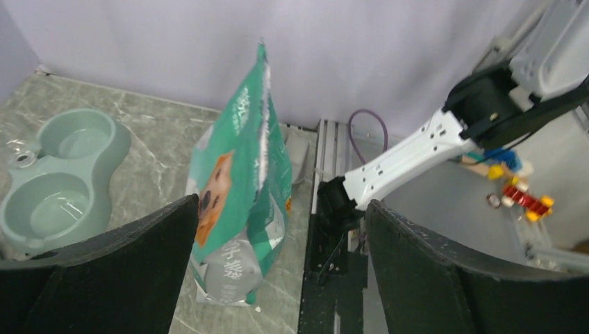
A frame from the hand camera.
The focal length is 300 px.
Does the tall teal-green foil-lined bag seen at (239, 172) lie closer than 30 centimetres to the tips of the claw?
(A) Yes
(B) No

A

